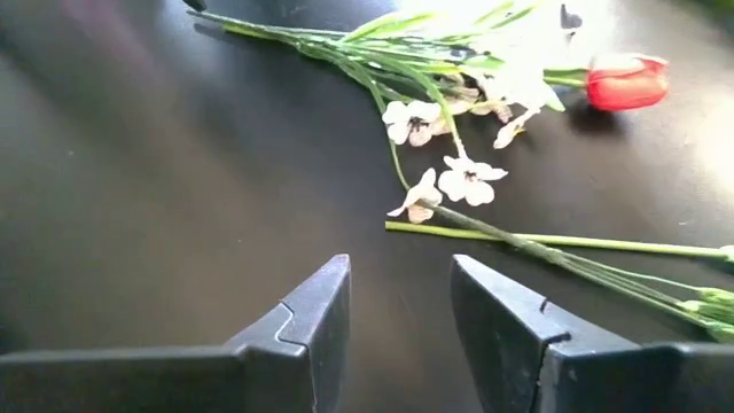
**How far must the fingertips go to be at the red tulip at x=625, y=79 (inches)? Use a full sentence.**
The straight-line distance between the gripper tips and the red tulip at x=625, y=79 is 8.6 in.

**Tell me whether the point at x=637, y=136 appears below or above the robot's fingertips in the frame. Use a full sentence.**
In the frame, the point at x=637, y=136 is above the robot's fingertips.

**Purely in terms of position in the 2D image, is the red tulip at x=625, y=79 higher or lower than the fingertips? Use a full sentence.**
In the 2D image, the red tulip at x=625, y=79 appears higher than the fingertips.

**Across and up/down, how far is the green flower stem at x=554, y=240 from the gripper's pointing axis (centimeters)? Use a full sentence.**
The sideways and vertical offset from the gripper's axis to the green flower stem at x=554, y=240 is 9.5 cm right and 3.8 cm down.

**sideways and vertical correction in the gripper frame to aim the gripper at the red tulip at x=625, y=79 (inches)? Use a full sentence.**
Aligning the claw with the red tulip at x=625, y=79 in the gripper's frame takes 5.9 in right and 1.9 in up.

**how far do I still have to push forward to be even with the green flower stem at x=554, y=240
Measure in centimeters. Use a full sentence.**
The approach depth from the fingertips to the green flower stem at x=554, y=240 is about 10.0 cm.

